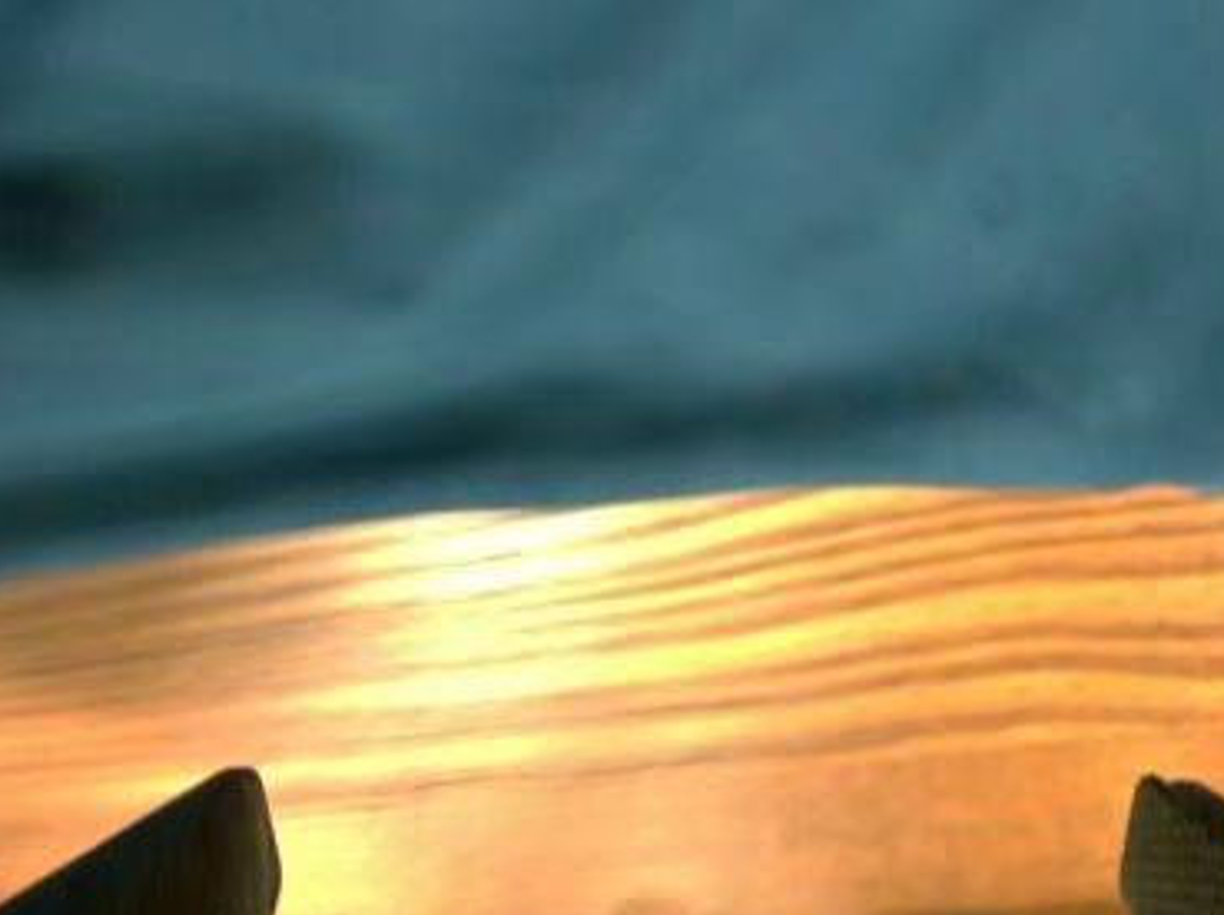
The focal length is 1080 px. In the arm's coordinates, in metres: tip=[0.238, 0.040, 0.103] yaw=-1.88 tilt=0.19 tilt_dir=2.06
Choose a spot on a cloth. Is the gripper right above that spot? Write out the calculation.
Cloth: at (323, 180)
Going straight down, the gripper lands at: (815, 284)
Offset right in the picture ≈ -0.089 m
Offset up in the picture ≈ 0.013 m
Picture right, in the arm's axes = (cos(yaw), sin(yaw)) = (cos(-1.88), sin(-1.88)) = (-0.304, -0.953)
Picture up, in the arm's axes = (-sin(yaw), cos(yaw)) = (0.953, -0.304)
Move = offset right * picture right + offset up * picture up = -0.089 * (-0.304, -0.953) + 0.013 * (0.953, -0.304) = (0.039, 0.081) m
New position = tip + move = (0.238, 0.040) + (0.039, 0.081) = (0.277, 0.121) m
Distance to move = sqrt(0.039^2 + 0.081^2) = 0.090 m
Lined up (within 0.02 m)? 0.090 >= 0.02, so no
